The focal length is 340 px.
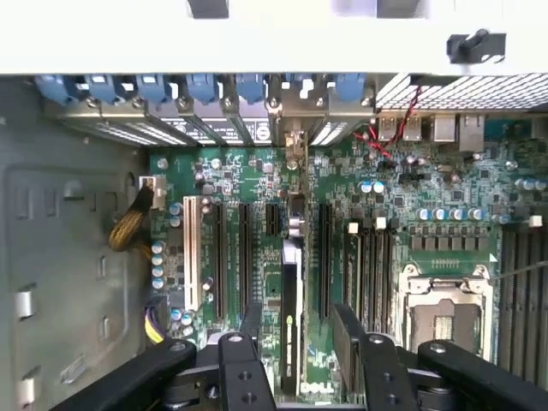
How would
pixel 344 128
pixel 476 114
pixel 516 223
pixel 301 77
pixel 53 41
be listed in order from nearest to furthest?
pixel 53 41 < pixel 301 77 < pixel 344 128 < pixel 476 114 < pixel 516 223

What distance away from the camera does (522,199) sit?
0.849ft

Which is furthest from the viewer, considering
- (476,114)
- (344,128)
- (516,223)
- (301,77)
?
(516,223)

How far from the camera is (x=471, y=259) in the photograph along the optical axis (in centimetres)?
26.1

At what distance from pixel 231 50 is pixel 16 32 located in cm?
7.0

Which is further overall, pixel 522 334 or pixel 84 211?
pixel 522 334

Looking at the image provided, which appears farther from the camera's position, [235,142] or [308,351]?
[308,351]

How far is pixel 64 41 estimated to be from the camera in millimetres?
109

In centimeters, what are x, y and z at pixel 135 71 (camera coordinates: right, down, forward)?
(-4.6, -4.5, 11.1)

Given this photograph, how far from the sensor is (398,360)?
0.096 meters

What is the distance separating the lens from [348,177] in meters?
0.258

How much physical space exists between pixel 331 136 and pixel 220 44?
11.2 cm

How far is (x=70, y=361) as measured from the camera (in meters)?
0.176

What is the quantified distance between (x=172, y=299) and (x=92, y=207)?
3.88 inches

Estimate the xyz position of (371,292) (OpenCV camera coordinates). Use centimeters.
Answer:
(7.5, 6.5, 26.2)

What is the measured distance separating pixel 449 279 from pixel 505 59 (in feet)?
0.634

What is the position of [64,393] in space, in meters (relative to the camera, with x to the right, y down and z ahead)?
(-0.107, 0.094, 0.171)

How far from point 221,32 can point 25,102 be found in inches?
3.72

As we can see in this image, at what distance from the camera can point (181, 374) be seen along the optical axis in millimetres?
96

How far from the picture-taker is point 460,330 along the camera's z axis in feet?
0.865

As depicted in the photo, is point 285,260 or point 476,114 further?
point 476,114

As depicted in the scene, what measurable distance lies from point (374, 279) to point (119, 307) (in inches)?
7.32

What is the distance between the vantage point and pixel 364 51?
0.108m
